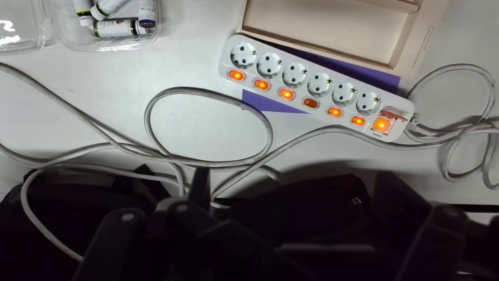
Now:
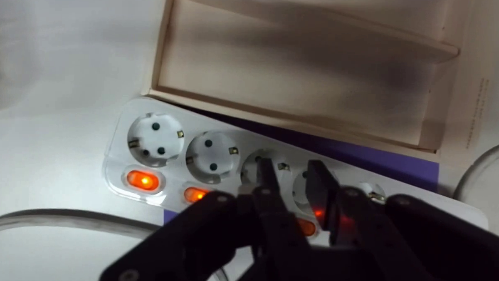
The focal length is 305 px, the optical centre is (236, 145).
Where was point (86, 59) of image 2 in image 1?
[208, 10]
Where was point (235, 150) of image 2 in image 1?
[281, 62]
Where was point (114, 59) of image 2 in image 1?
[221, 10]
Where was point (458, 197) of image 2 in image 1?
[409, 95]
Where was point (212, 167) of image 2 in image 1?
[268, 70]
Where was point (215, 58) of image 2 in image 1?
[274, 10]
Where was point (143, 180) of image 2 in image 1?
[236, 75]
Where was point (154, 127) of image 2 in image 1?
[241, 49]
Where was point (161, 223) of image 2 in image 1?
[240, 97]
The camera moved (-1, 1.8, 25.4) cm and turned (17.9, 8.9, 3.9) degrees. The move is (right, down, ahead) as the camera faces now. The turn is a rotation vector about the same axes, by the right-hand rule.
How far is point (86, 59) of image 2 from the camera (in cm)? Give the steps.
In image 1: (208, 10)
Lens distortion: small
With the camera's turn undone = (208, 10) rotated by (-17.9, -8.9, -3.9) degrees = (158, 115)
Disparity in x = 158 - 86 = 72 px
Pixels from centre = 158 - 236 = -78 px
Depth = (focal length * move right - pixels from centre * move ahead) / disparity = (305 * (-1) - (-78) * 25.4) / 72 = (-305 - (-1981.2)) / 72 = 1676.2 / 72 = 23.3 cm
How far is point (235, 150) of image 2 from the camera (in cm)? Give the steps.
In image 1: (281, 62)
Lens distortion: small
With the camera's turn undone = (281, 62) rotated by (-17.9, -8.9, -3.9) degrees = (230, 159)
Disparity in y = 159 - 150 = 9 px, too small to triangulate
Depth by eye ~ 22.0 cm
